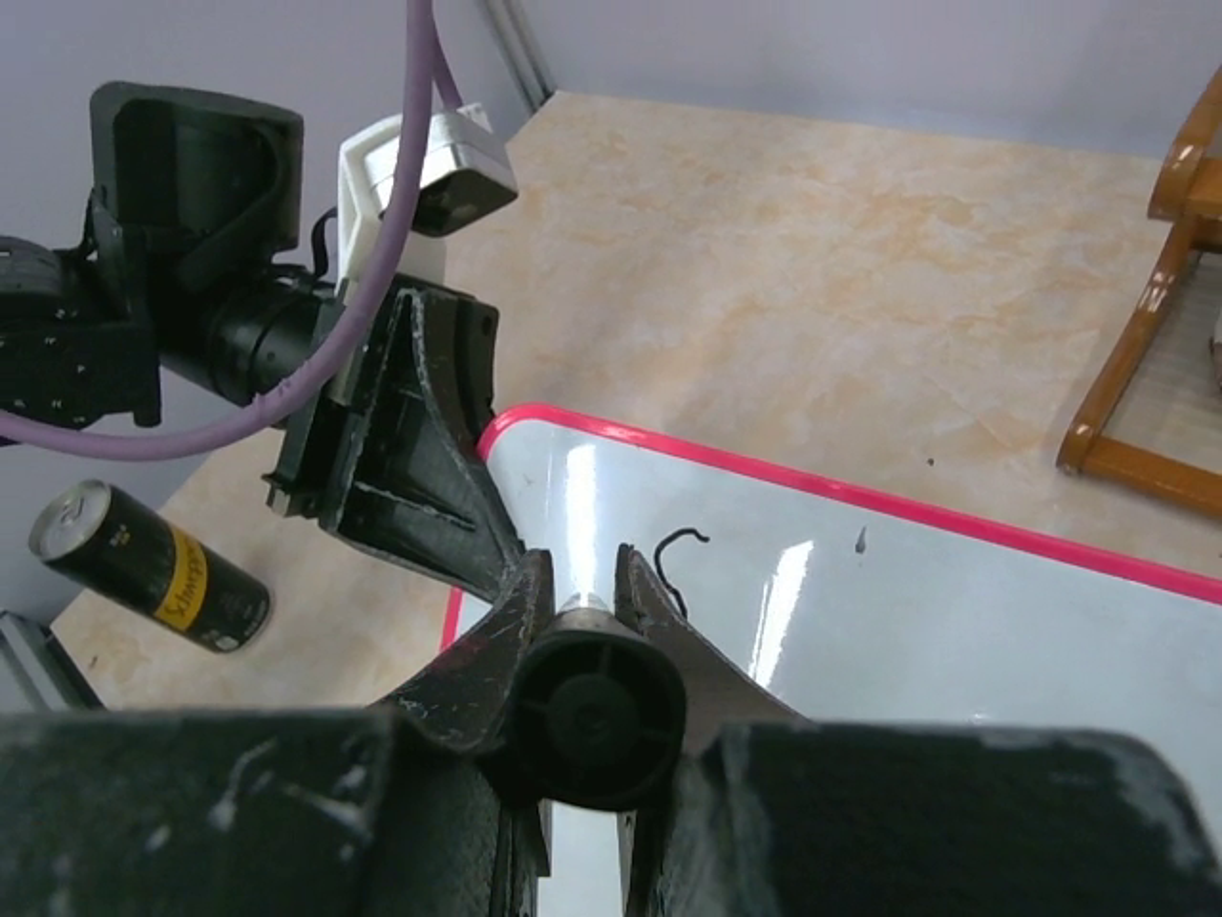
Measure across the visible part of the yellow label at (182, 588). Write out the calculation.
Real size ~ 5.9 cm
Edge pixels: (175, 629), (192, 537)
Apparent size = sqrt((192 - 175)**2 + (629 - 537)**2) = 94 px
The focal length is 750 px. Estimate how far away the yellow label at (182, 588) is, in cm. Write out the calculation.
Depth = focal length * real size / apparent size = 750 * 5.9 / 94 = 47.1 cm
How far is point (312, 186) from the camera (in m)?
0.701
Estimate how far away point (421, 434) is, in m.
0.282
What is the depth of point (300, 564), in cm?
55.3
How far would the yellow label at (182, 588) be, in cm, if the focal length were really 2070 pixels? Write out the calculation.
Depth = focal length * real size / apparent size = 2070 * 5.9 / 94 = 129.9 cm
